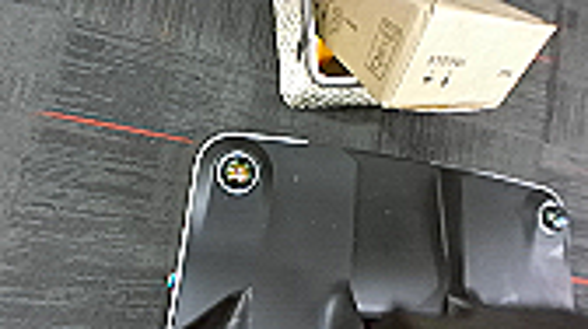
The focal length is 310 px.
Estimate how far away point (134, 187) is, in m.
0.624
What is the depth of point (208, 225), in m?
0.396
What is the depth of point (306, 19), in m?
0.519
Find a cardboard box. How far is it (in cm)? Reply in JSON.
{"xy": [439, 54], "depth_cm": 43.5}
